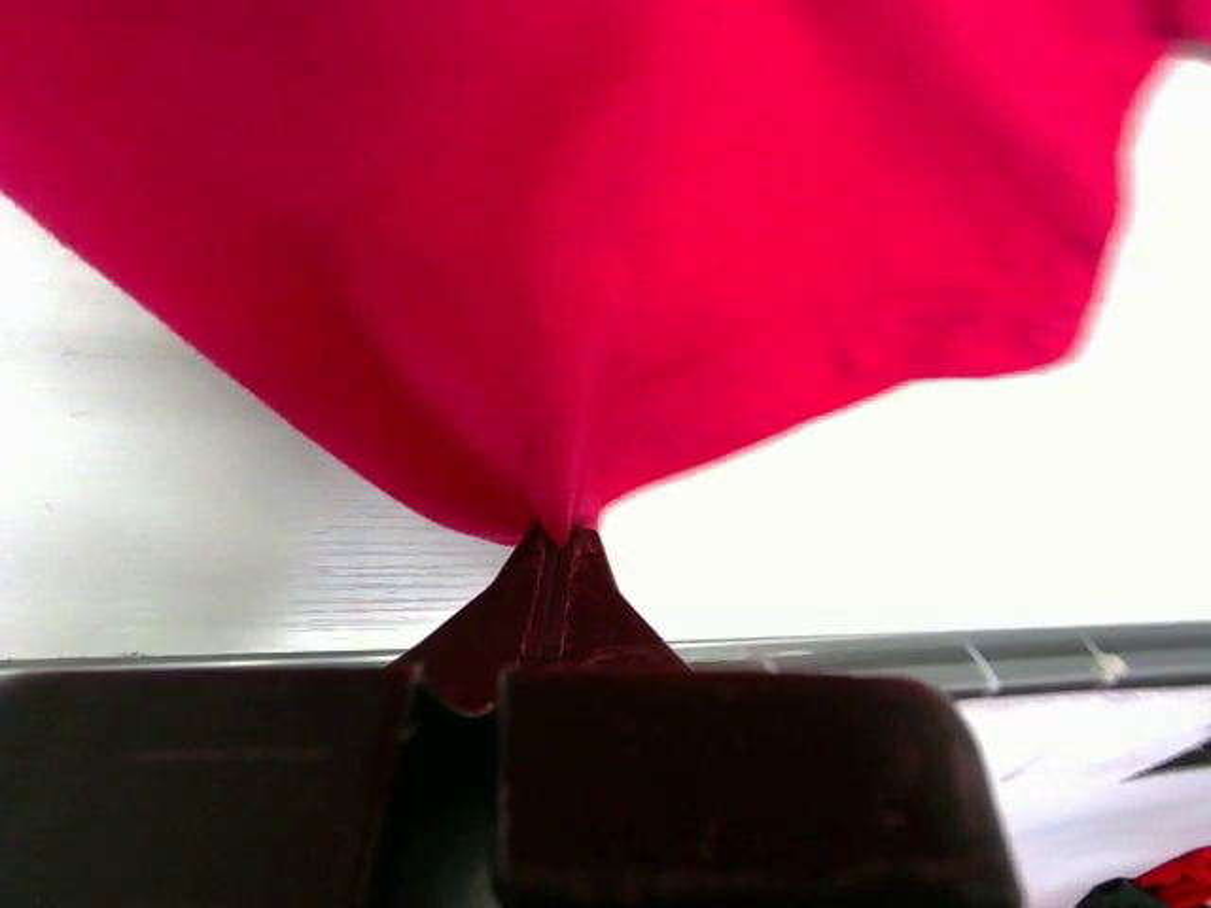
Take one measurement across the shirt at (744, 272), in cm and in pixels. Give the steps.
Physical span ≈ 18.6 cm
Edges: (103, 272), (1098, 272)
Span in pixels = 1098 - 103 = 995 px
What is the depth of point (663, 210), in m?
0.13
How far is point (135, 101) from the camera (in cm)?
10.0
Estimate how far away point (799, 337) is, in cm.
14.8
